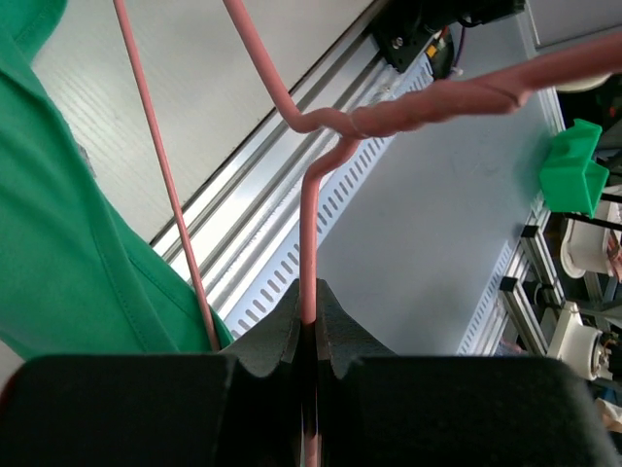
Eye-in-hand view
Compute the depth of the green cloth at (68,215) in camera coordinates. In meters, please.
0.248 meters.
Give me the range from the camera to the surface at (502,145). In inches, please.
26.0 inches.
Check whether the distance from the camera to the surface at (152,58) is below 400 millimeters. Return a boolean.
True
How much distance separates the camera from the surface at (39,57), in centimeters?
23.8 centimeters.
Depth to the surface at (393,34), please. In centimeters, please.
43.8 centimeters.
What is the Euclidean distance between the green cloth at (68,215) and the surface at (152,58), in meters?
0.130 meters.
